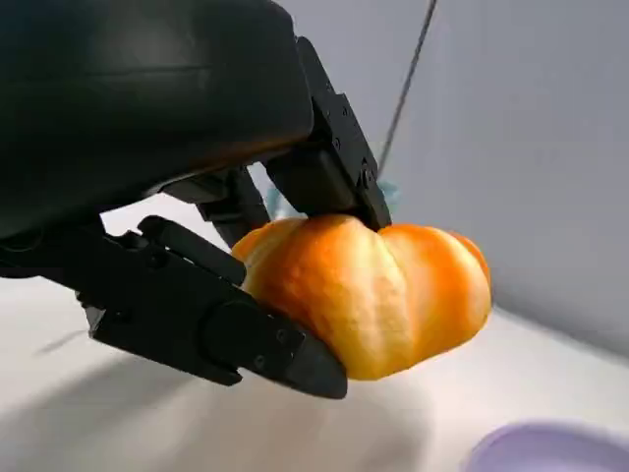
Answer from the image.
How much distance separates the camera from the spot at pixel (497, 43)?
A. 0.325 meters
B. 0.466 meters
A
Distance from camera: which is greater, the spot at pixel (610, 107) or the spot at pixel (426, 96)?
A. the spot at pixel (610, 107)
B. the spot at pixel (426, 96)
B
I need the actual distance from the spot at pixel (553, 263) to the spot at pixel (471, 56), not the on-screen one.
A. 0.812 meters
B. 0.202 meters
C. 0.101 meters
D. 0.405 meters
B
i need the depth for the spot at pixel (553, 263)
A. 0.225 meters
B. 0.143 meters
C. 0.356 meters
C
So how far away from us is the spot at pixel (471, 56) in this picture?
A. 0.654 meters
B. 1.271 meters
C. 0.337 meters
C
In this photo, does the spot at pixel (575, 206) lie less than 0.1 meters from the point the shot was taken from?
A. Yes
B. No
B
